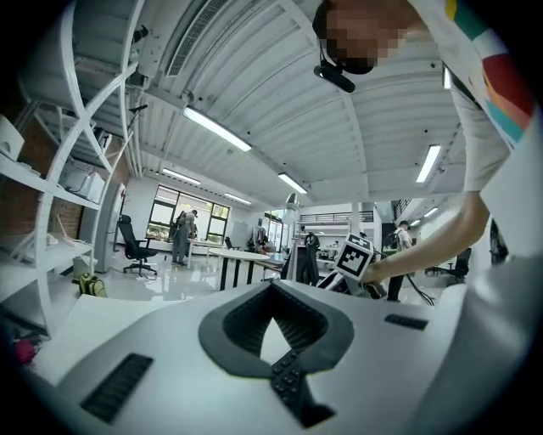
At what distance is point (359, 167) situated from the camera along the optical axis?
2552mm

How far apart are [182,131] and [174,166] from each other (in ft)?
5.894

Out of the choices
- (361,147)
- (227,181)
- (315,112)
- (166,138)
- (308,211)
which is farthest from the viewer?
(308,211)

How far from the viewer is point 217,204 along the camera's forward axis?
189.48 inches

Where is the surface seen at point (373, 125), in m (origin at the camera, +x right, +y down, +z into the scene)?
(1.621, -1.472, 1.445)

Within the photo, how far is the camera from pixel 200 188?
4556 millimetres

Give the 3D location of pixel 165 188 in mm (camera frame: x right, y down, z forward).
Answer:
(-4181, -1169, 4148)

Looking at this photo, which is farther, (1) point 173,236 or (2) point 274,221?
(2) point 274,221

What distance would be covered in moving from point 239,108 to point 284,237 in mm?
4322

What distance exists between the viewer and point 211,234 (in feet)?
15.198

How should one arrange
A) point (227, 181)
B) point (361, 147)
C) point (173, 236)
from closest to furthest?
point (361, 147), point (173, 236), point (227, 181)

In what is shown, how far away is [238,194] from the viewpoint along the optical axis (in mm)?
4767

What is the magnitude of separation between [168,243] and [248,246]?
3.117m

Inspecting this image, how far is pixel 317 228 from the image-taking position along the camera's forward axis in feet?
14.152

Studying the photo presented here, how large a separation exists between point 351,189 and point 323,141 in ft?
7.144

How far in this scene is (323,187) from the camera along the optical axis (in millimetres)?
3763

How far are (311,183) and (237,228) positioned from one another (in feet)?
9.979

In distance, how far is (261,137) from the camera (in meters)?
2.207

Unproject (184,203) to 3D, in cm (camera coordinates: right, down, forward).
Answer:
(-335.3, -54.9, 435.8)

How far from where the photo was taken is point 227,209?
4971 mm

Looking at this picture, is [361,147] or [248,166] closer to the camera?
[361,147]

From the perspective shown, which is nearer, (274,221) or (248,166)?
(248,166)

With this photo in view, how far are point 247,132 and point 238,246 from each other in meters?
3.791
